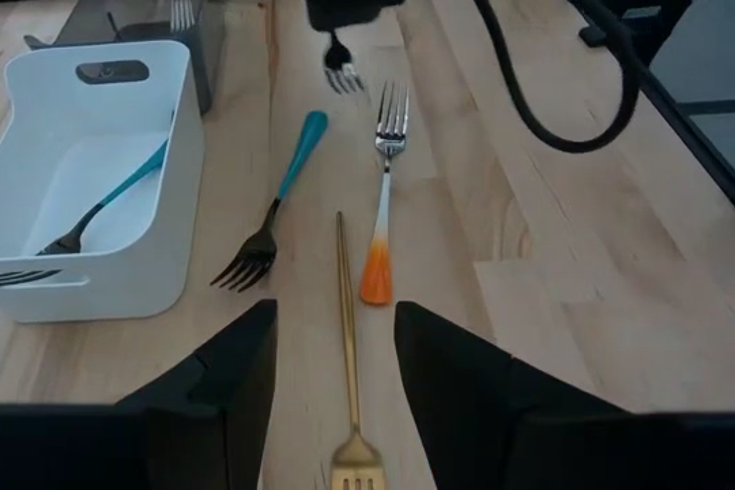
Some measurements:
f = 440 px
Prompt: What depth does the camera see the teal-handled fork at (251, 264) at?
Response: 30.1 cm

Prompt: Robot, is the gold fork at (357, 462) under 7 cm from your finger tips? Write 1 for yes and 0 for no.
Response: 0

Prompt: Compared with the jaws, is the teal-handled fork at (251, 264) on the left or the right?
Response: Left

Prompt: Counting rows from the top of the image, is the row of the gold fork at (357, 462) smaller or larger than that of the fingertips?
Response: Larger

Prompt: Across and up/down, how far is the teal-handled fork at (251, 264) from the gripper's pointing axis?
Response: Left by 4.7 cm / down by 5.7 cm

